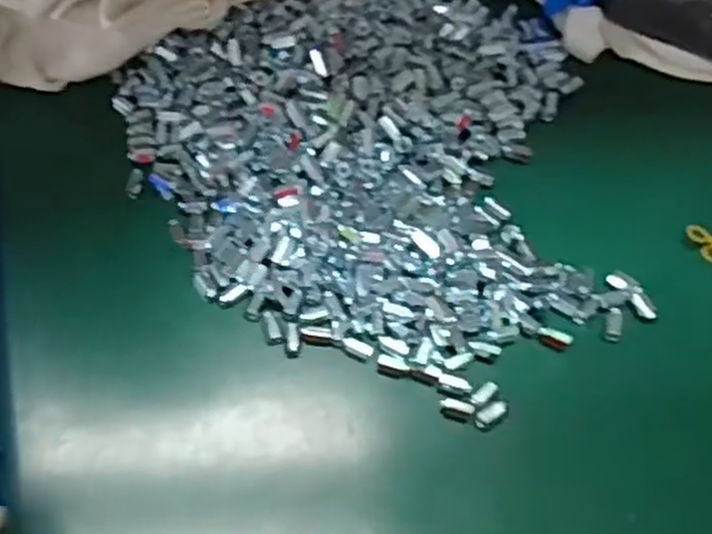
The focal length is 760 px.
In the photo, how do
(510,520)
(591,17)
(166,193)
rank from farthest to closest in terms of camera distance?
(591,17) → (166,193) → (510,520)

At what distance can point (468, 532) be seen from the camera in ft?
1.682

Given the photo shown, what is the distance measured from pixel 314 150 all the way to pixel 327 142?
0.012 m

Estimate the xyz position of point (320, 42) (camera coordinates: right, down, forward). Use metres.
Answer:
(-0.034, -0.179, 0.639)

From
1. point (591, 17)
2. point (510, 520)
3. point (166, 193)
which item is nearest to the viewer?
point (510, 520)

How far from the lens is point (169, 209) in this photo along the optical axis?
59.5 centimetres

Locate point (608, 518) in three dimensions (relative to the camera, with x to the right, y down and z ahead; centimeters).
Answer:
(16.6, 17.2, 54.0)

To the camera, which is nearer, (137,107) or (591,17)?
(137,107)

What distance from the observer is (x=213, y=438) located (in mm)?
517

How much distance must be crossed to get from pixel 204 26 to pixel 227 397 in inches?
12.40

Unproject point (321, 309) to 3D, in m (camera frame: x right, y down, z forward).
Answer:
(-0.029, 0.033, 0.566)

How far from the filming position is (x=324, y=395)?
53.8cm

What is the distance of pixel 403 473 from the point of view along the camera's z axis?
0.512 metres

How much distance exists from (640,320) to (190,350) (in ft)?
1.080

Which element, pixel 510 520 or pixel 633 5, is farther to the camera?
pixel 633 5

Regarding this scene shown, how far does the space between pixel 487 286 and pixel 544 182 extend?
11.5 cm

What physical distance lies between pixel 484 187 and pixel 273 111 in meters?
0.178

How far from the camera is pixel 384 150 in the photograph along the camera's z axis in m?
0.620

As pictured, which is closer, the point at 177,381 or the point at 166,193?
the point at 177,381

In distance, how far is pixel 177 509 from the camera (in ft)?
1.598

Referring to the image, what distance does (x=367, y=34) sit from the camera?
656 millimetres

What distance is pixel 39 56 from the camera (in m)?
0.639

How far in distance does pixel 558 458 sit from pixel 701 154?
0.952 feet
